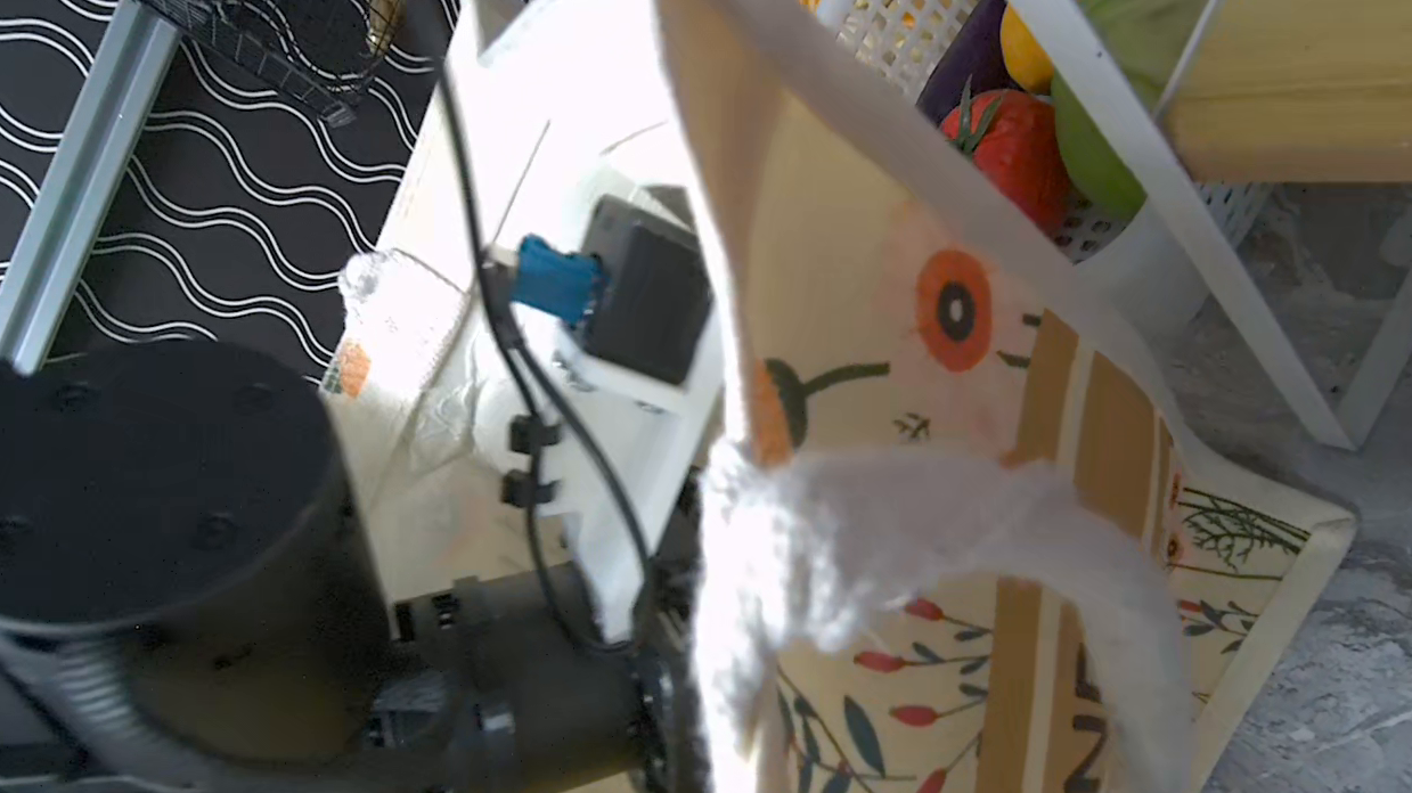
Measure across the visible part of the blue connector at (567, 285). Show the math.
True size ≈ 1.8 cm
Endpoints: (516, 261), (595, 299)
Size in pixels = √((595 − 516)² + (299 − 261)²) = 88 px
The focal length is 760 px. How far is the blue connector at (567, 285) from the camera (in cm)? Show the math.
Depth = focal length × true size ÷ size in pixels = 760 × 1.8 ÷ 88 = 15.5 cm
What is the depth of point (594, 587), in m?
0.20
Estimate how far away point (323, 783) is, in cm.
15.3
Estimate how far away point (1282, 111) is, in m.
0.16
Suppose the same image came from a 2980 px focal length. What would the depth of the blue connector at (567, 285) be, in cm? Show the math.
Depth = focal length × true size ÷ size in pixels = 2980 × 1.8 ÷ 88 = 61.0 cm
